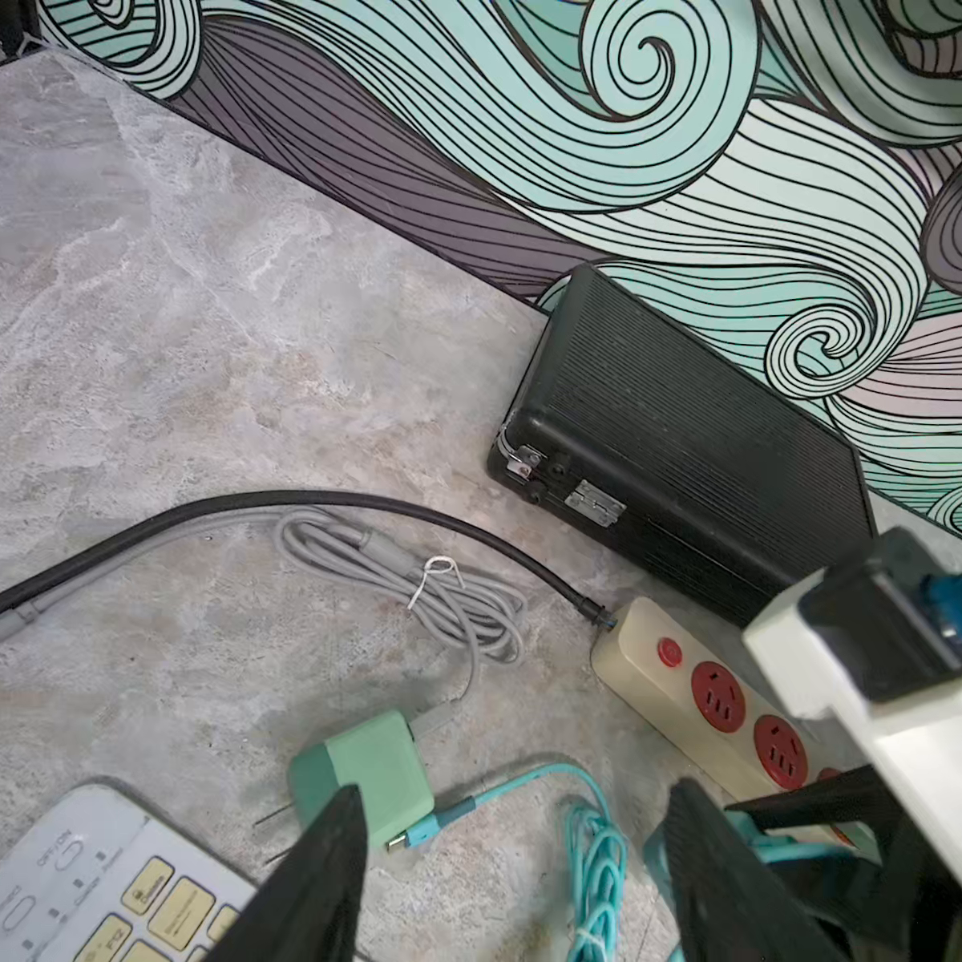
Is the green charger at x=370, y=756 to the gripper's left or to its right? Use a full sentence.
The green charger at x=370, y=756 lies to the gripper's left.
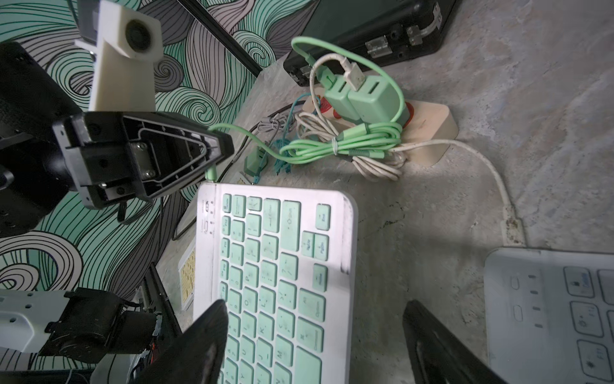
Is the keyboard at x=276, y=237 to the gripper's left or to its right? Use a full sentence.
The keyboard at x=276, y=237 lies to the gripper's left.
